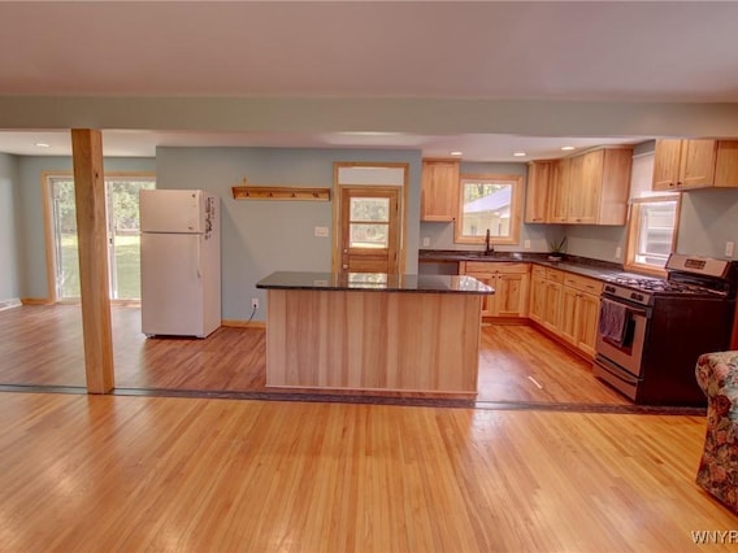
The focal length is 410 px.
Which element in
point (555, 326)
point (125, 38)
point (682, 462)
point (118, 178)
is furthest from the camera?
point (118, 178)

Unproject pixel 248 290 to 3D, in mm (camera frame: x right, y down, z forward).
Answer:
(-1536, 173, 5170)

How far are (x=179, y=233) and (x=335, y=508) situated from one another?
348cm

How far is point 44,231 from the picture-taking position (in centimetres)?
605

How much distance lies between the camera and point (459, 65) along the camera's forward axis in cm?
232

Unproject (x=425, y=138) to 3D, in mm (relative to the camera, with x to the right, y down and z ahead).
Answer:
(558, -1380, 4119)

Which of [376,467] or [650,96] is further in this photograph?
[650,96]

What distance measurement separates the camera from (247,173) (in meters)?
5.00

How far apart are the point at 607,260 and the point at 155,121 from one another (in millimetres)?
4930

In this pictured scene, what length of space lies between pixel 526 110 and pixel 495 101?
23cm

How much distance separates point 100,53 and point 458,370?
317 centimetres

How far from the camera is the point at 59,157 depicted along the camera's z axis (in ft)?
19.3

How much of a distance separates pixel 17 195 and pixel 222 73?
558 centimetres

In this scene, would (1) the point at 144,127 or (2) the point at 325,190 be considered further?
(2) the point at 325,190

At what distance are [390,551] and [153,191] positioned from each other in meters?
4.17

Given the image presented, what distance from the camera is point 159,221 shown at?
174 inches

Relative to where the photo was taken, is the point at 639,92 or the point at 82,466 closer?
the point at 82,466

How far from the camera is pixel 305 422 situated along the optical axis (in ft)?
9.27

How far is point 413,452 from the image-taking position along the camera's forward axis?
2.52m

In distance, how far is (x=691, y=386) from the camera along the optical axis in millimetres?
3244

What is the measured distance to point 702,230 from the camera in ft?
11.8

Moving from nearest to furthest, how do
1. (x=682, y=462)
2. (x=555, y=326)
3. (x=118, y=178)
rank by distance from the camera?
(x=682, y=462) < (x=555, y=326) < (x=118, y=178)

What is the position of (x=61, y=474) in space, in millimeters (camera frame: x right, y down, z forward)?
(-1663, 1071, 2155)
